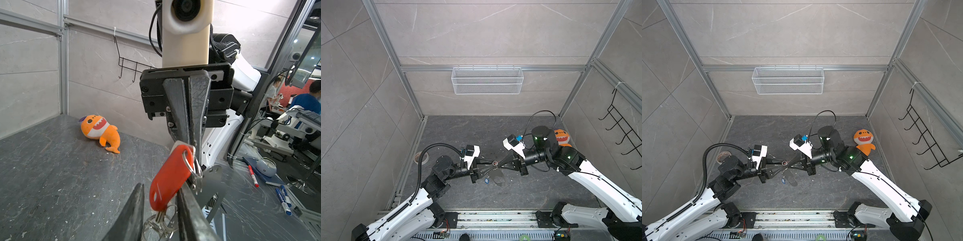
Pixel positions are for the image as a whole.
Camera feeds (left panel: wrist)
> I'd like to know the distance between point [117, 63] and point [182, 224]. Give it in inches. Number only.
29.5
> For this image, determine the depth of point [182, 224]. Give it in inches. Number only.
3.1
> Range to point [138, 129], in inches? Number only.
32.4
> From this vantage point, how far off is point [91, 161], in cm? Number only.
54.8
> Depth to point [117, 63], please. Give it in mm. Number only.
702
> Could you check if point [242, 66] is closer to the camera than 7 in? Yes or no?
No.
